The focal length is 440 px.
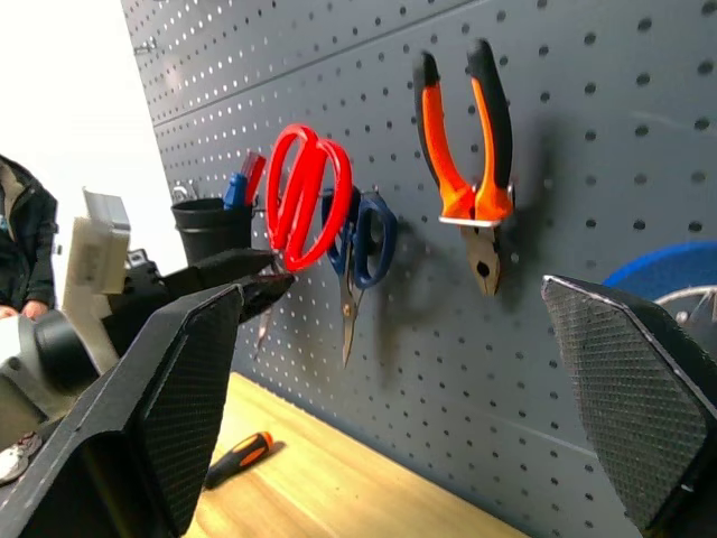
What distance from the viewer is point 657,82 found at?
215 millimetres

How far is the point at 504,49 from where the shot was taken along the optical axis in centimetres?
26.1

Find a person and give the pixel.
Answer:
(24, 247)

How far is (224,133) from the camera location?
54.1 cm

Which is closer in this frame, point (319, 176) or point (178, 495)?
point (178, 495)

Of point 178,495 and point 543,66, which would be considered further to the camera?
point 543,66

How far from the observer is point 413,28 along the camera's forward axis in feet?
1.00

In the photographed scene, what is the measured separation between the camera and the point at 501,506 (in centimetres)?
39.6

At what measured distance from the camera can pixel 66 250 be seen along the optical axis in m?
0.20

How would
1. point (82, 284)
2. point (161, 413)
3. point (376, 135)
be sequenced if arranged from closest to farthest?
point (161, 413), point (82, 284), point (376, 135)

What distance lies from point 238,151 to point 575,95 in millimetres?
392

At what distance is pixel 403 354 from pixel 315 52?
28.5 centimetres

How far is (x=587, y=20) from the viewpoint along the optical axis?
0.746 ft

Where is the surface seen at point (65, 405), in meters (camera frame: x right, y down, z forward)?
(-0.161, 0.077, 0.247)

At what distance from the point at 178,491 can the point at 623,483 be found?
0.07m

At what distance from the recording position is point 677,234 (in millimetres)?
228

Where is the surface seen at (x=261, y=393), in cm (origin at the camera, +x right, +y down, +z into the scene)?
(-13.2, 18.3, 64.9)

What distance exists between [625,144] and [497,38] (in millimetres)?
97
